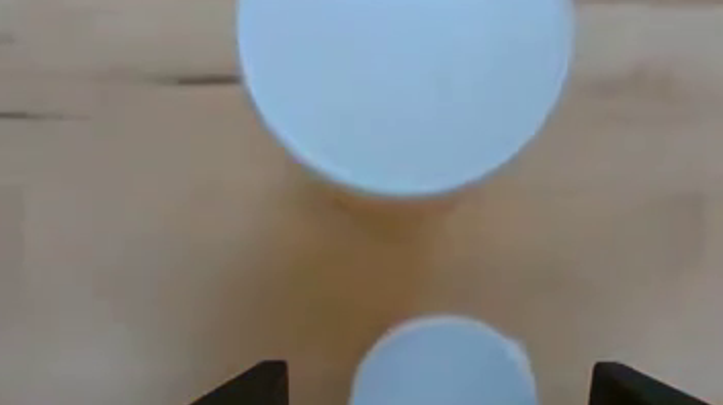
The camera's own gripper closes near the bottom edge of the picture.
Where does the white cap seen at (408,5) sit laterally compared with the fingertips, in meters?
left by 0.008 metres

